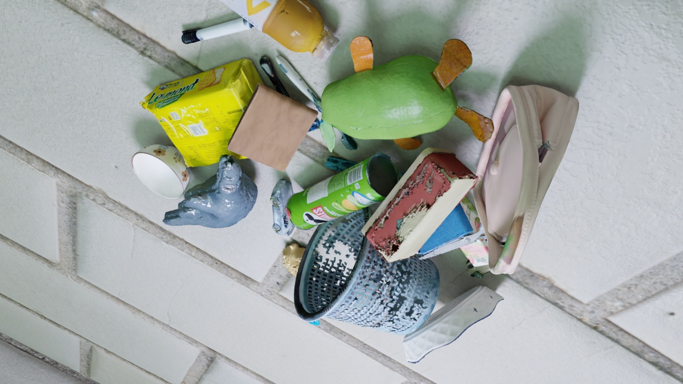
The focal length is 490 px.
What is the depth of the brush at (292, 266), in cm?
108.0
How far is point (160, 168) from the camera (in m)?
0.905
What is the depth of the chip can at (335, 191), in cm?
80.3
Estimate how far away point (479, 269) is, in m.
0.826
